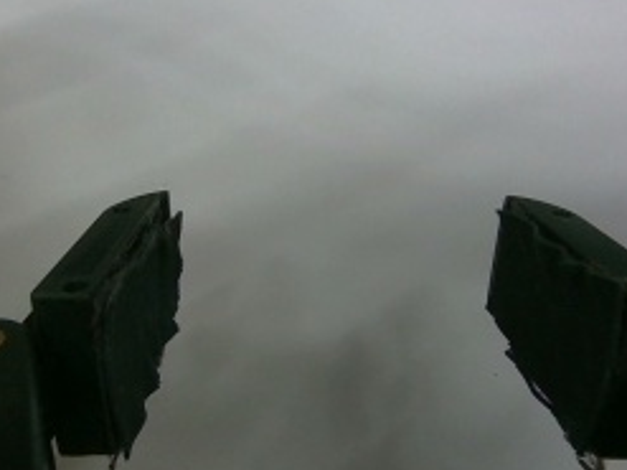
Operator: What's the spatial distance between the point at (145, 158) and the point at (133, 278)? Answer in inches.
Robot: 6.4
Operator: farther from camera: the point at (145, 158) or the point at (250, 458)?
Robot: point at (145, 158)
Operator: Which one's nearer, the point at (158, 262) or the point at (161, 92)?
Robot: point at (158, 262)
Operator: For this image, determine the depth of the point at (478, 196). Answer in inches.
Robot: 9.0
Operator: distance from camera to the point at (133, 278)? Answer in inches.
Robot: 3.0
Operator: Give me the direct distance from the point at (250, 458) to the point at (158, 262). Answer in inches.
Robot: 3.6
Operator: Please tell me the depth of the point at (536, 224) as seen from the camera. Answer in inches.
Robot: 3.7
